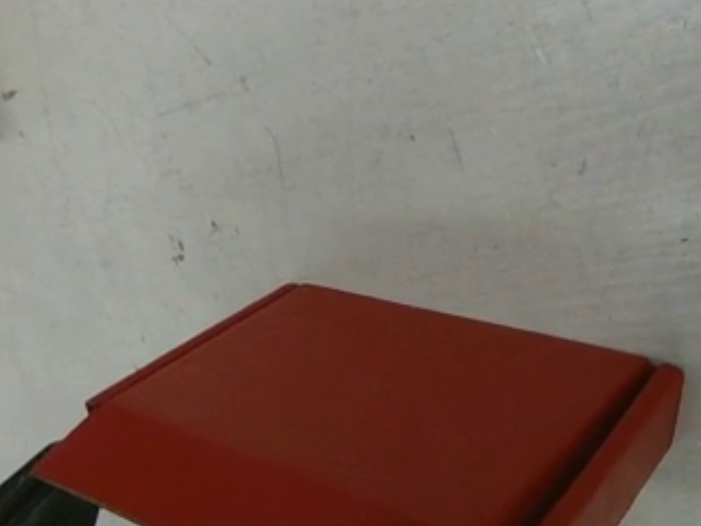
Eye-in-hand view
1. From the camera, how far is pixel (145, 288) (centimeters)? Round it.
around 34 cm
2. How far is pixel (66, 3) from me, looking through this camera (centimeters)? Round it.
around 31 cm
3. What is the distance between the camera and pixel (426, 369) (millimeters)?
around 216 mm
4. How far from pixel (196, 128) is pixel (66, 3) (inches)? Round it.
around 3 in
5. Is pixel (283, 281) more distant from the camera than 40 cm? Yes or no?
no
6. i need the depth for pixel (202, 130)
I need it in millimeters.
around 284 mm
